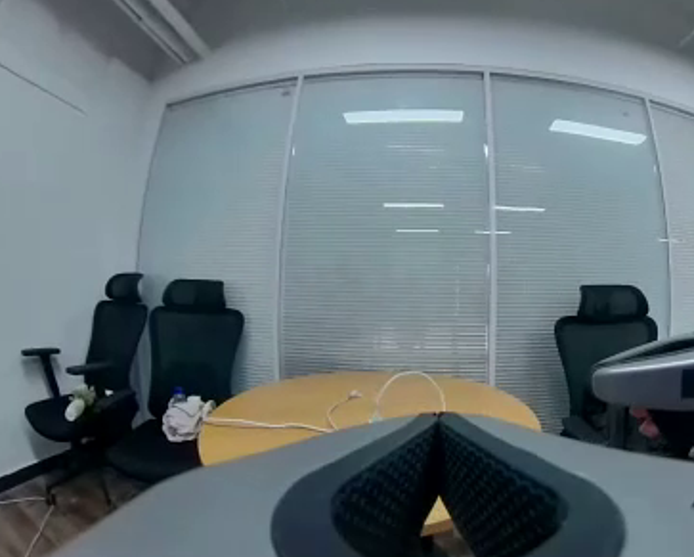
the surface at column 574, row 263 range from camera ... 1128 millimeters
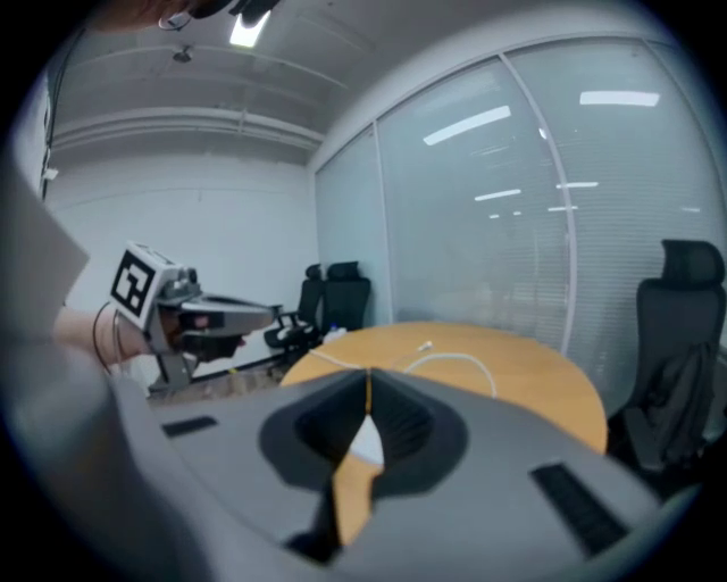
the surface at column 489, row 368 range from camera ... 460 millimeters
